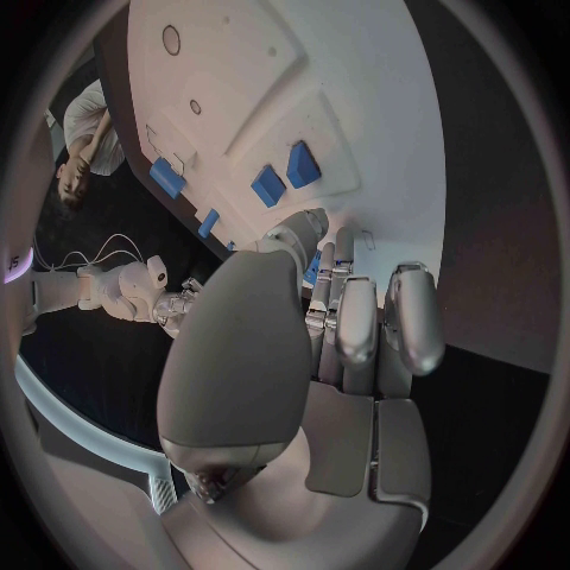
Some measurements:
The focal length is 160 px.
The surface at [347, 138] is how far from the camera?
0.073 m
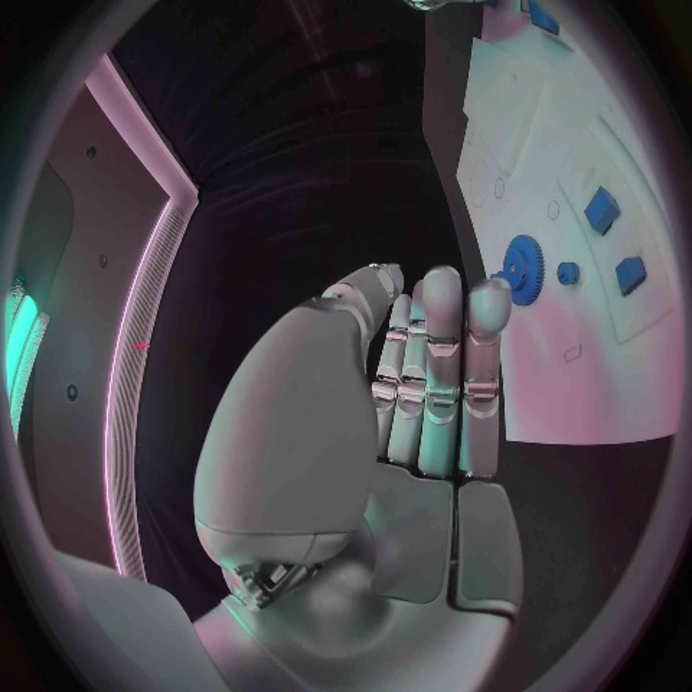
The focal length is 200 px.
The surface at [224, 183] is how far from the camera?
1.152 m
